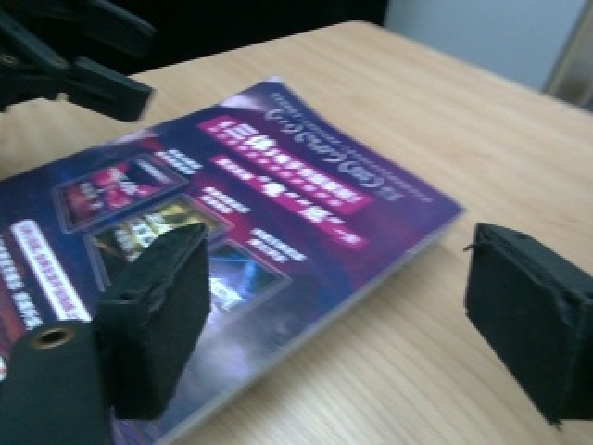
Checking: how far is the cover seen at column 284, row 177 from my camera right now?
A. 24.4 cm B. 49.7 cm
A. 24.4 cm
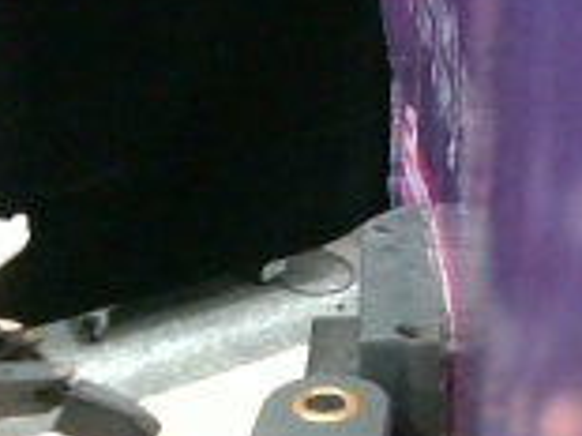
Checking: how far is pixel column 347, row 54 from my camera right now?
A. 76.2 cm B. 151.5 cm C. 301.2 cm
B. 151.5 cm
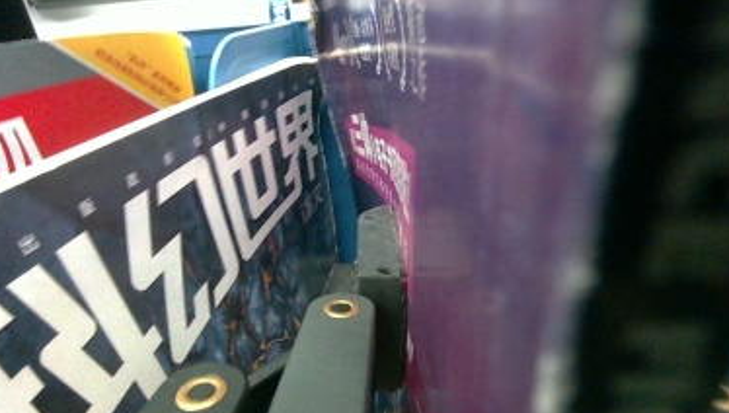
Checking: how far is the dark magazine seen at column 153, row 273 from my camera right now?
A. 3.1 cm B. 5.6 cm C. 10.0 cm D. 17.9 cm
C. 10.0 cm
